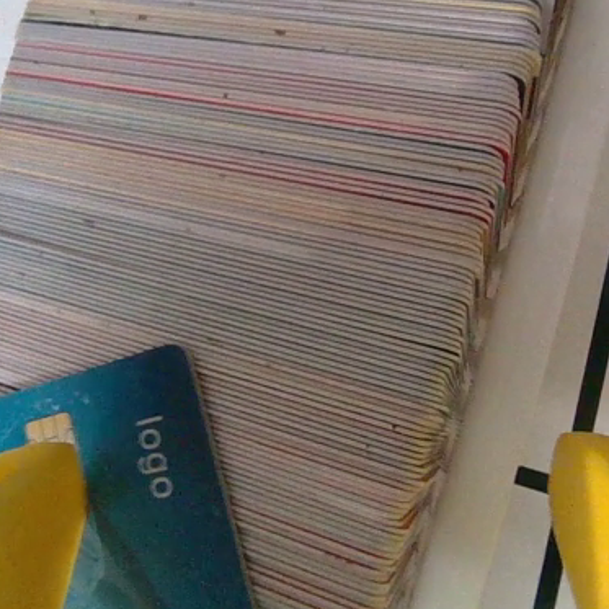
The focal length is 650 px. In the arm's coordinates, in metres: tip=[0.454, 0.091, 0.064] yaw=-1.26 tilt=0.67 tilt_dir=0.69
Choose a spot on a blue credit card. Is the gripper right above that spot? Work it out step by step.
Blue credit card: at (159, 555)
Spot straight below the gripper: (312, 473)
Gap right in the image ≈ -0.020 m
Gap up in the image ≈ -0.011 m
Image right, in the arm's axes = (cos(yaw), sin(yaw)) = (cos(-1.26), sin(-1.26)) = (0.306, -0.952)
Image up, in the arm's axes = (-sin(yaw), cos(yaw)) = (0.952, 0.306)
Move = gap right × image right + gap up × image up = -0.020 × (0.306, -0.952) + (-0.011) × (0.952, 0.306) = (-0.017, 0.016) m
Target = tip + move = (0.454, 0.091) + (-0.017, 0.016) = (0.437, 0.107) m
Length of the move = √((-0.017)² + 0.016²) = 0.023 m
Lined up (within 0.02 m)? 0.023 ≥ 0.02, so no
